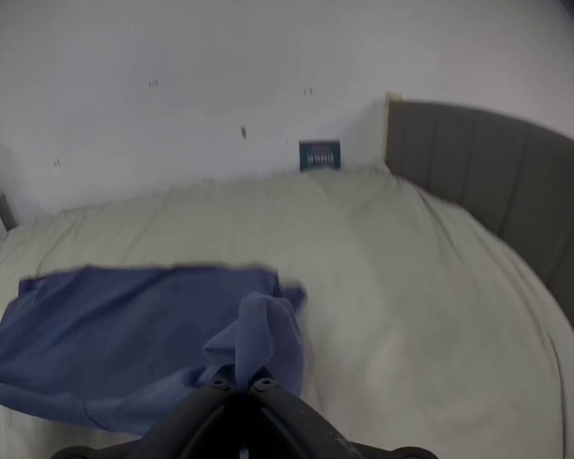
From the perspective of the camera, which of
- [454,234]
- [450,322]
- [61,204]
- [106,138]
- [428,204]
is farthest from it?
[61,204]

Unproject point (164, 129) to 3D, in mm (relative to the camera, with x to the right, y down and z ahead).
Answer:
(-492, -442, 865)

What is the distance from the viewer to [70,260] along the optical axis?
42.3 cm

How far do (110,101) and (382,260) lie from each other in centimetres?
116.0

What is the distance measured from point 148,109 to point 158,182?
337 mm

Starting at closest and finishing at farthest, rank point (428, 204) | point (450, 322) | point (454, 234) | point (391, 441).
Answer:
point (391, 441)
point (450, 322)
point (454, 234)
point (428, 204)

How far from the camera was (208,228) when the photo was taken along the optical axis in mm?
518

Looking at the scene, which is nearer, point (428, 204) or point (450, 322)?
point (450, 322)

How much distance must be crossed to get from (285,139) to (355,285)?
783 millimetres

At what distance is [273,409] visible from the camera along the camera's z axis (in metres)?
0.064

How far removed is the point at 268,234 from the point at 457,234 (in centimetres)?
39.9

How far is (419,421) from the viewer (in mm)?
165

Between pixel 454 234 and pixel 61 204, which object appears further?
pixel 61 204

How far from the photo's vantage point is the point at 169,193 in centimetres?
81.0

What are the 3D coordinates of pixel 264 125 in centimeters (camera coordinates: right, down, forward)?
(-7.9, -43.1, 92.7)

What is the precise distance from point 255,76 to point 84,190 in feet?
3.208

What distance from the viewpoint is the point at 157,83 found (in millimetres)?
770

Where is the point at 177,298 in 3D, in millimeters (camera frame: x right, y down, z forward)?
(-151, 95, 295)

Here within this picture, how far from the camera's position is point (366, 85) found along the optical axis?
34.92 inches

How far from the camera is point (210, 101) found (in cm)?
85.0

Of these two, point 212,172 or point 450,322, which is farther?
point 212,172

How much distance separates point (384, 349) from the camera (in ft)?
0.805

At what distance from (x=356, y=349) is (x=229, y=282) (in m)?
0.192
